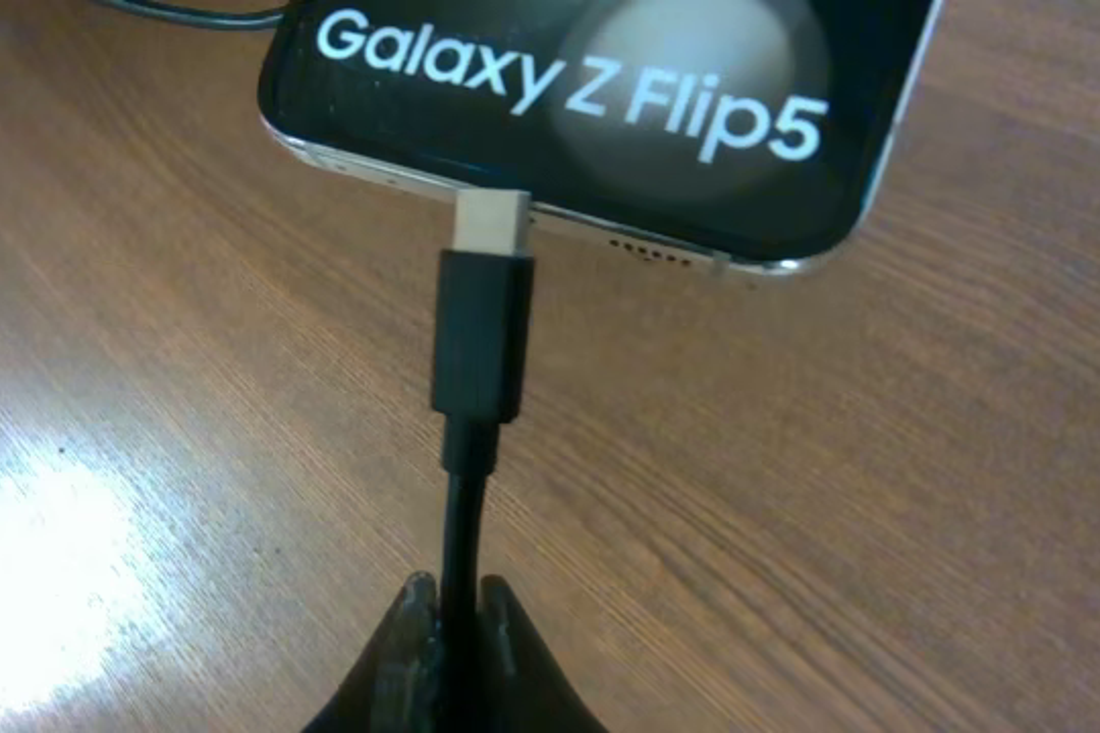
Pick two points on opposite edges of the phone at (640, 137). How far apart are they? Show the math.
Real span ≈ 6.8 cm
Endpoints: (276, 137), (893, 137)
Apparent span = 893 − 276 = 617 px
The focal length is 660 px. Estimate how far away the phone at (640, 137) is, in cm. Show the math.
Depth = focal length × real span / apparent span = 660 × 6.8 / 617 = 7.3 cm
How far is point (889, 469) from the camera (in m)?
0.262
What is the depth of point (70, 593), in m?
0.333
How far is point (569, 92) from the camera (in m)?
0.073
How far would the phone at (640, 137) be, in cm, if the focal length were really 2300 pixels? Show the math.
Depth = focal length × real span / apparent span = 2300 × 6.8 / 617 = 25.3 cm
